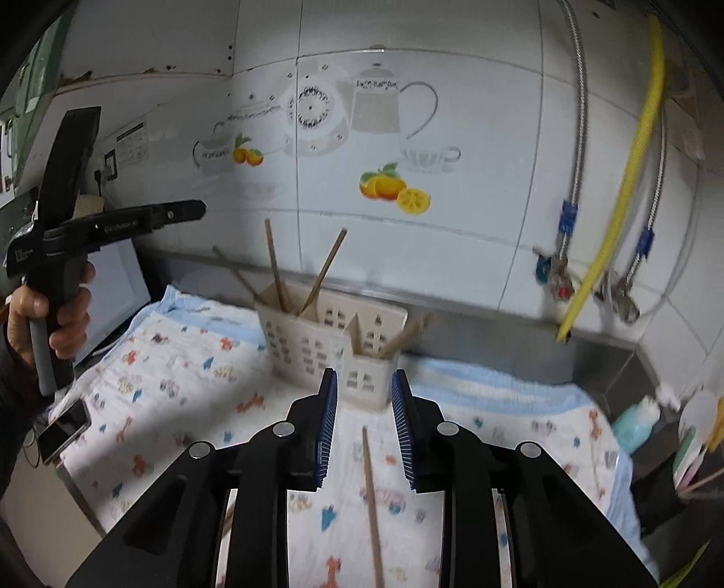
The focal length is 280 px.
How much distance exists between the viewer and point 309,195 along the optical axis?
1.289 feet

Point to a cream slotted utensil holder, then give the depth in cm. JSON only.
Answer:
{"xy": [333, 346], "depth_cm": 32.2}

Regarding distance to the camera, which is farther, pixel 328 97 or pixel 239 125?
pixel 239 125

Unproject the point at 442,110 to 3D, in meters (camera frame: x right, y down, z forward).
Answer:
(0.101, -0.247, 0.273)

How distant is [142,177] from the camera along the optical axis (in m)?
0.459

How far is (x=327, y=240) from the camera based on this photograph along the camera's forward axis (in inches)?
16.87

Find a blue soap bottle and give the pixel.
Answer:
[636,423]

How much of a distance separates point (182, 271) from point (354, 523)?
0.594m

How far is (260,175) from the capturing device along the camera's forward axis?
1.292ft

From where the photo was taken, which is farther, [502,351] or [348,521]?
[502,351]

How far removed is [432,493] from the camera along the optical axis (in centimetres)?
27.5

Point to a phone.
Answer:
(64, 432)

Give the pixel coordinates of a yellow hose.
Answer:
[629, 181]

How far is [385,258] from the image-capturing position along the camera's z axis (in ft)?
1.365

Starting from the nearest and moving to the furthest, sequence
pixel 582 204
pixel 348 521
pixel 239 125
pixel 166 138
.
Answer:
pixel 348 521 < pixel 582 204 < pixel 239 125 < pixel 166 138

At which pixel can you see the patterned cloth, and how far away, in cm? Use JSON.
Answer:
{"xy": [181, 362], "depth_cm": 42.6}

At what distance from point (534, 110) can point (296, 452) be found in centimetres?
40.4

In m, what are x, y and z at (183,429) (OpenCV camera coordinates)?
(-0.261, 0.180, 0.321)

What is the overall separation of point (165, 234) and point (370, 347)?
1.828 feet

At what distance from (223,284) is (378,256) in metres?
0.319

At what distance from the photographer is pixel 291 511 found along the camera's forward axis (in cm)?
25.1

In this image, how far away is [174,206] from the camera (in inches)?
7.17
